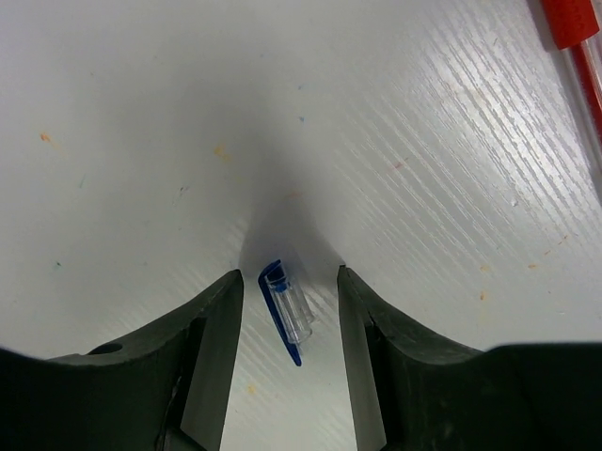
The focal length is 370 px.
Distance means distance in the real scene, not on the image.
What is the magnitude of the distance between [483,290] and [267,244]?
0.088 m

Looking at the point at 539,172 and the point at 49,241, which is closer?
the point at 539,172

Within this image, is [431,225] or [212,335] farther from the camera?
[431,225]

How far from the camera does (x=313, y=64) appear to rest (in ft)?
0.406

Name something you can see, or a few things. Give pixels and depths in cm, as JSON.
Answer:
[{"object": "small pen cap", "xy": [291, 317], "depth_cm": 16.1}, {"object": "thin red pen", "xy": [577, 42], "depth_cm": 10.9}]

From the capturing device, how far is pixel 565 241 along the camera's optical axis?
136 mm

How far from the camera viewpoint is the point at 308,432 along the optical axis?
18.5 cm

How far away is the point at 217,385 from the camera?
106 mm

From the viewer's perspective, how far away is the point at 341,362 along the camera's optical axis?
16.7cm

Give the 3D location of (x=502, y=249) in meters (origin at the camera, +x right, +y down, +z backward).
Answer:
(0.076, 0.008, -0.140)

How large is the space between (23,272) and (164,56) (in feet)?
0.393

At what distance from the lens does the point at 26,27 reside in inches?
5.08

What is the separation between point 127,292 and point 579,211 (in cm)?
18.4

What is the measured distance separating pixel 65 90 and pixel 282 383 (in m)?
0.152

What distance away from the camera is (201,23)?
0.123 meters

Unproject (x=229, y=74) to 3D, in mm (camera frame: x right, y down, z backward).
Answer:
(-25, -53, -128)

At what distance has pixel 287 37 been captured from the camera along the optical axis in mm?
122

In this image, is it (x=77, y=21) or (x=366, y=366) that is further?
(x=77, y=21)
